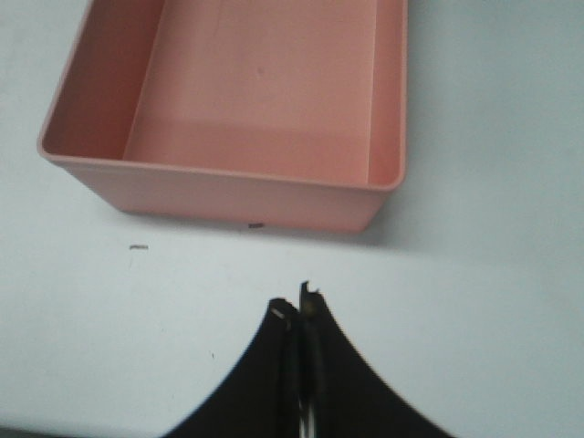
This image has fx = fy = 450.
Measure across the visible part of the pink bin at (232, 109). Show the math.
Real size ~ 23.6 cm
Edge pixels: (50, 111), (405, 116)
Size in pixels = sqrt((405 - 50)**2 + (116 - 111)**2) = 355 px
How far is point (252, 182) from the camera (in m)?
0.29
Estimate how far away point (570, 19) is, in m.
0.47
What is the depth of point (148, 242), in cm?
37.4
